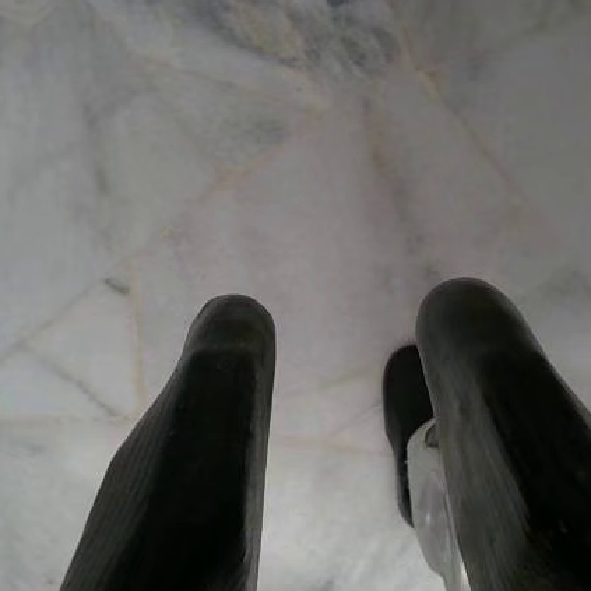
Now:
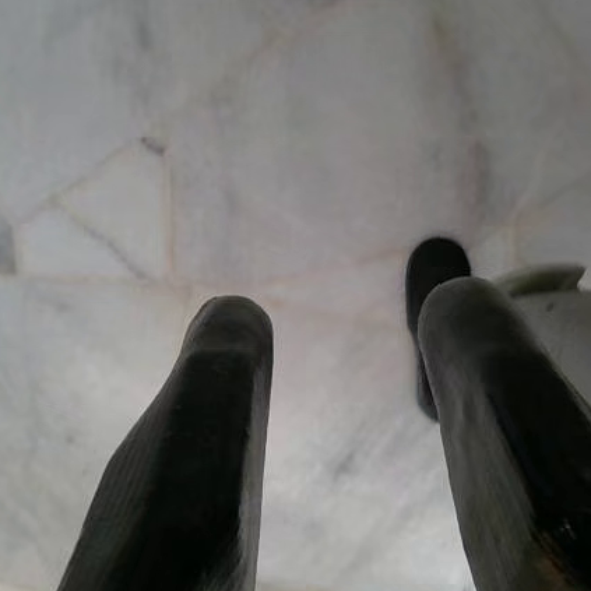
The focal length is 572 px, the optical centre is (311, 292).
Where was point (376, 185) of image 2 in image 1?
[333, 311]
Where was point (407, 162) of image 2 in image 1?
[361, 287]
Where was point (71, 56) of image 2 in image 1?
[34, 205]
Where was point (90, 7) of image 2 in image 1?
[50, 159]
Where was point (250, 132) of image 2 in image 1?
[209, 267]
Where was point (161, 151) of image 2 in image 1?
[125, 290]
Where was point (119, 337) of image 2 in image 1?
[93, 475]
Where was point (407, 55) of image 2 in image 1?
[352, 186]
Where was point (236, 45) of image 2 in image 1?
[190, 186]
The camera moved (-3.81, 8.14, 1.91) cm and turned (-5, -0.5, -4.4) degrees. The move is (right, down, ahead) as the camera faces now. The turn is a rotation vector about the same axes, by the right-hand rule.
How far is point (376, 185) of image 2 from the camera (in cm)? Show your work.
Match in image 1: (333, 311)
Lens distortion: small
Without the rotation = (333, 311) rotated by (5, 0.5, 4.4) degrees = (338, 263)
Disparity in y = 263 - 185 = 78 px
Pixels from centre = 263 - 292 = -29 px
Depth = (focal length * move down - pixels from centre * move ahead) / disparity = (572 * 8.14 - (-29) * 1.91) / 78 = (4656.08 - (-55.39)) / 78 = 4711.47 / 78 = 60.4 cm
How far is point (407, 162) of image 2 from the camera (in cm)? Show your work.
Match in image 1: (361, 287)
Lens distortion: small
Without the rotation = (361, 287) rotated by (5, 0.5, 4.4) degrees = (368, 241)
Disparity in y = 241 - 162 = 79 px
Pixels from centre = 241 - 292 = -51 px
Depth = (focal length * move down - pixels from centre * move ahead) / disparity = (572 * 8.14 - (-51) * 1.91) / 79 = (4656.08 - (-97.41)) / 79 = 4753.49 / 79 = 60.2 cm
